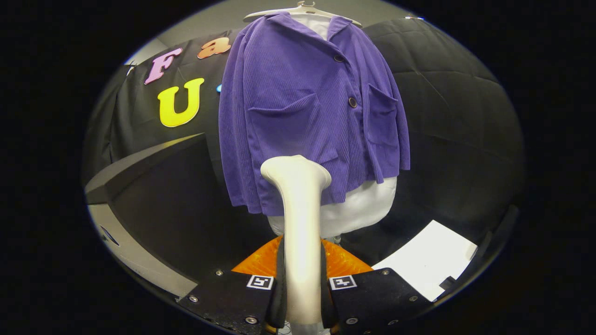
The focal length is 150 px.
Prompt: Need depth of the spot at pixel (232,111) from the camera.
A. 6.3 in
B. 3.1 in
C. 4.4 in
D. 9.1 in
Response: D

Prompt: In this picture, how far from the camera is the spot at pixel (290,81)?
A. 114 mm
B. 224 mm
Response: B

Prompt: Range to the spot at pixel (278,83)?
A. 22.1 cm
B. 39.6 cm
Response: A

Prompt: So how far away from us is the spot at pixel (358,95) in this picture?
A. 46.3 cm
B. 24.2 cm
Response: B

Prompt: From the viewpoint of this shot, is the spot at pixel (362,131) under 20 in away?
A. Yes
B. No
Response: A

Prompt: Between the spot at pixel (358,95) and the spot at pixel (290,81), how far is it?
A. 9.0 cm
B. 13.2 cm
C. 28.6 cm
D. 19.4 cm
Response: B

